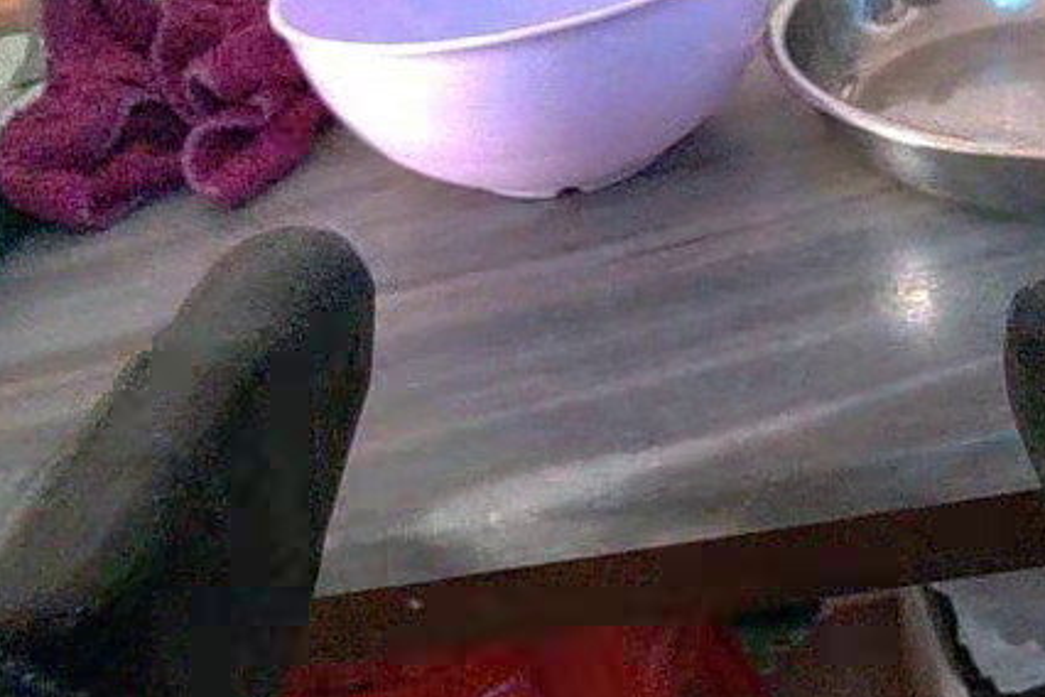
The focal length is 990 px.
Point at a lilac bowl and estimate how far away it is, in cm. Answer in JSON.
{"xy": [521, 38], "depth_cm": 21.3}
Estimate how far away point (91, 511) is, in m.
0.060
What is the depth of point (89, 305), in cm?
27.4
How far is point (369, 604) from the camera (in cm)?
19.5
